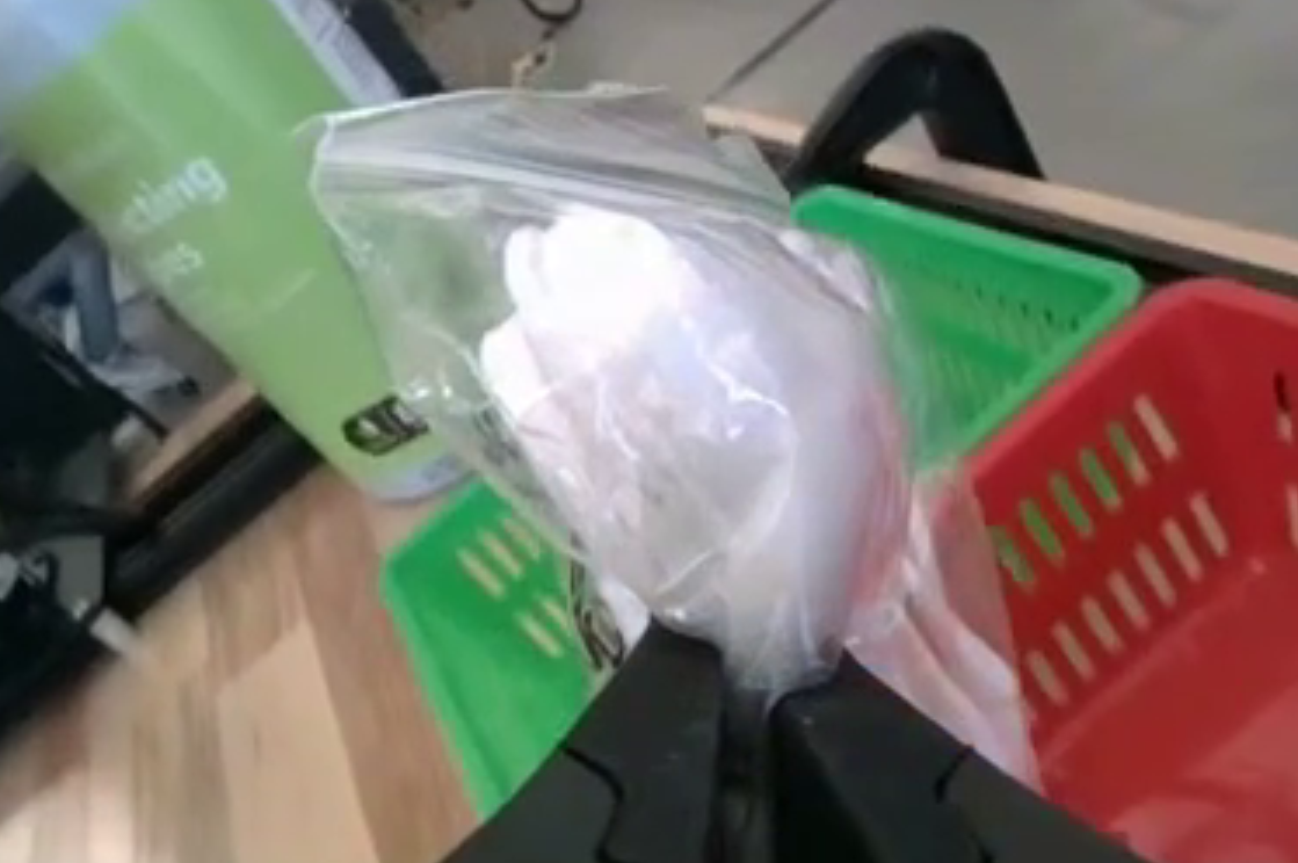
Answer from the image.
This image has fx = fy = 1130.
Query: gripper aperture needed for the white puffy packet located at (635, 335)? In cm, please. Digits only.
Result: 4.0
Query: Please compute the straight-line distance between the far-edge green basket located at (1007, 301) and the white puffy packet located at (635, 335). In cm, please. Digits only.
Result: 16.1
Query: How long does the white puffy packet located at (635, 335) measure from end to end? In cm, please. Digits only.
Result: 8.6
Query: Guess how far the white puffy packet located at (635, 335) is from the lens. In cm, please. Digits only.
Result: 10.0
